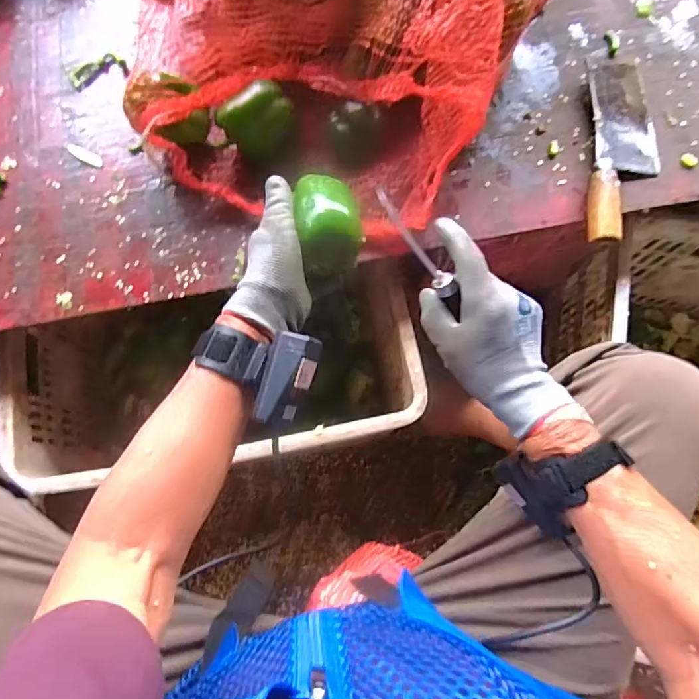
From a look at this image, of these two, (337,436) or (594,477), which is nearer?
(594,477)

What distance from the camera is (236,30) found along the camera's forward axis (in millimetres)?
500

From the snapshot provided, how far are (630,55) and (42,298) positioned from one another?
76.7 cm

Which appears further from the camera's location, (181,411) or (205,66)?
(205,66)

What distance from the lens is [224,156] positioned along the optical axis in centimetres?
59.8

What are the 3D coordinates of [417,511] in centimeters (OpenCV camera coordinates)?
(10.8, 26.3, 80.2)

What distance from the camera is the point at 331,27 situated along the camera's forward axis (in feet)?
1.690

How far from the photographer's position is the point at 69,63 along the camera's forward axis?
620 mm

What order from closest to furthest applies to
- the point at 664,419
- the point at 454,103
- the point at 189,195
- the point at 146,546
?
the point at 146,546 < the point at 664,419 < the point at 454,103 < the point at 189,195

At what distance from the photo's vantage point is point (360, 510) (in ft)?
2.626

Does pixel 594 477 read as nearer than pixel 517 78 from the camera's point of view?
Yes

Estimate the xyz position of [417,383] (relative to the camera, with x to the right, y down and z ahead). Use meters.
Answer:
(0.079, 0.042, 0.592)

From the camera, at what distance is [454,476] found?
79.9cm

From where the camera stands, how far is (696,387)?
1.468 ft

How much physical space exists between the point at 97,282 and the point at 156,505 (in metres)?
0.335

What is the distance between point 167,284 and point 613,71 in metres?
0.594

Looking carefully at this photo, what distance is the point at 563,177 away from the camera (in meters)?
0.600

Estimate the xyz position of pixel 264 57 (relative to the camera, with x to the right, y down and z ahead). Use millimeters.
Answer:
(-93, -315, 528)

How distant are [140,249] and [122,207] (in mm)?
62

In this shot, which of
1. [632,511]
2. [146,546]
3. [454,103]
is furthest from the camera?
[454,103]

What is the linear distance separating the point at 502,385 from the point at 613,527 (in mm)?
119

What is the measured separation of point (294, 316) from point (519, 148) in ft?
1.271

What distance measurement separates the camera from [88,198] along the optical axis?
1.895 ft
